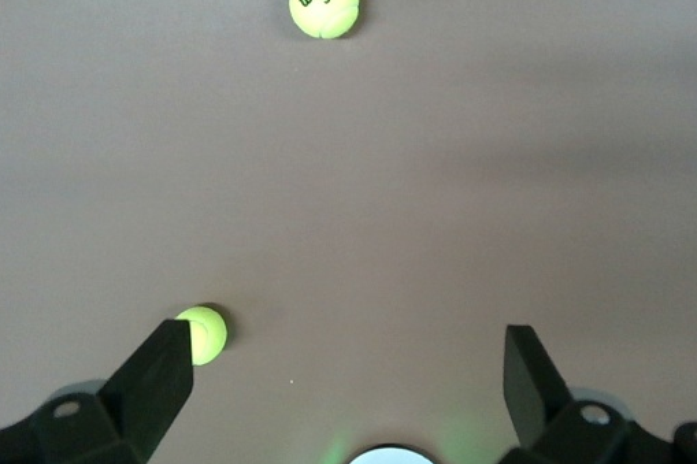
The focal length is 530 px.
tool tip to the ball at (325, 0) = 40.7 cm.
